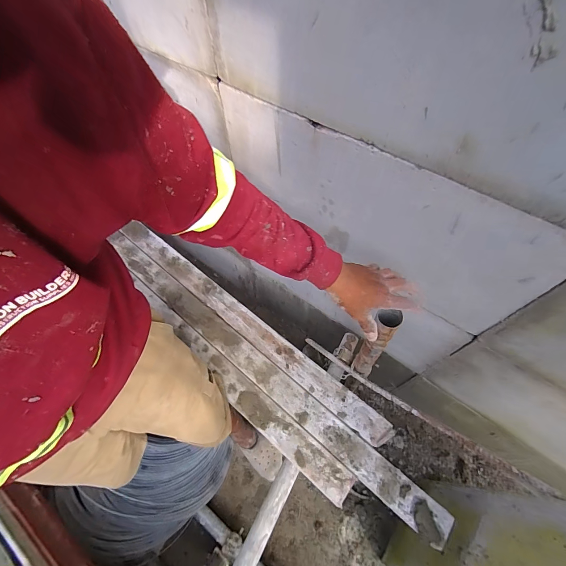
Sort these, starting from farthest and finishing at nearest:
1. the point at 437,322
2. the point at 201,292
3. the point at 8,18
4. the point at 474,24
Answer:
1. the point at 201,292
2. the point at 437,322
3. the point at 474,24
4. the point at 8,18

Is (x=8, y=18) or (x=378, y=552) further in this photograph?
(x=378, y=552)

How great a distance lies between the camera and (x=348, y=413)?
0.810 m

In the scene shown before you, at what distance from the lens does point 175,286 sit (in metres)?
1.019

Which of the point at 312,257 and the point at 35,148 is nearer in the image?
the point at 35,148

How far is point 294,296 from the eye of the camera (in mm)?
1197

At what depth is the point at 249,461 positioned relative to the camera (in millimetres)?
1157

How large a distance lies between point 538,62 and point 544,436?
2.979 ft

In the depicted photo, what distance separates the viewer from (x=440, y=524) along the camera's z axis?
0.693 meters

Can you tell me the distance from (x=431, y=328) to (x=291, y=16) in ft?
2.410

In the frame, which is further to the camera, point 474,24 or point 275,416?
point 275,416

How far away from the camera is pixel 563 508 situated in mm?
550

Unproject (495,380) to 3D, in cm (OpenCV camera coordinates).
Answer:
(54.8, 25.2, 77.3)

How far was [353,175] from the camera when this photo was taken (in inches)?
23.79

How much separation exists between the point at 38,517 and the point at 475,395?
1211 millimetres

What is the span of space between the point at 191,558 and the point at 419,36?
1.573 m

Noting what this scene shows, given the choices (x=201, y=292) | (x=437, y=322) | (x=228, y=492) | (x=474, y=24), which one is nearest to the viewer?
(x=474, y=24)

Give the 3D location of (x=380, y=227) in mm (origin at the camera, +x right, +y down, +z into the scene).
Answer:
(211, -121, 652)

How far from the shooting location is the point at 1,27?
0.129 metres

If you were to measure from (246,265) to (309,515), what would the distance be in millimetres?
972

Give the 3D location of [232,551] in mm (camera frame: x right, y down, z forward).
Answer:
(-160, 853, 955)

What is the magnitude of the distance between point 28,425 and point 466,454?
1.432m

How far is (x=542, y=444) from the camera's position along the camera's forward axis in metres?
0.837
